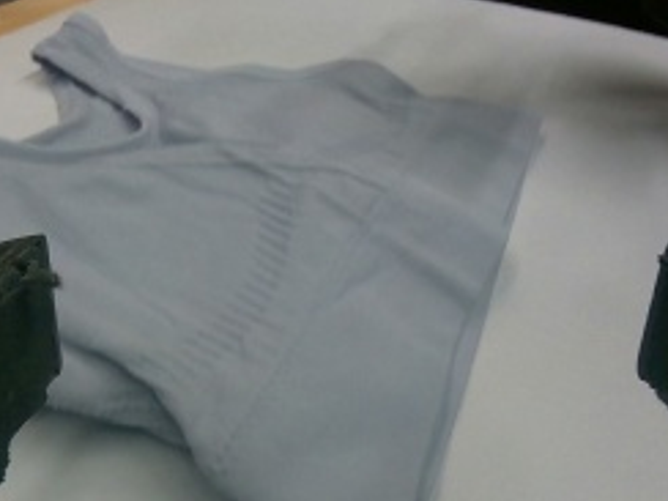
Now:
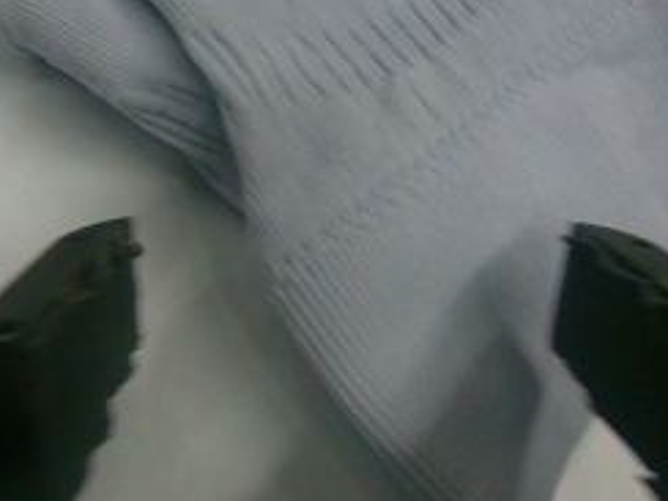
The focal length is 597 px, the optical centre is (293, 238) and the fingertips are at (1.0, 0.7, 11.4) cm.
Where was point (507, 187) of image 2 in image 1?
[327, 372]
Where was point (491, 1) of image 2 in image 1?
[283, 276]
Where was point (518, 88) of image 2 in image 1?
[315, 317]
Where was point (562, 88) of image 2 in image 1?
[341, 306]
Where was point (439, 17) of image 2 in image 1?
[257, 297]
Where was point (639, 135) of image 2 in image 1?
[399, 311]
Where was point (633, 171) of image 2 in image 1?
[401, 332]
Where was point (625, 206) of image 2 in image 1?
[403, 354]
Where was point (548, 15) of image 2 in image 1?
[318, 270]
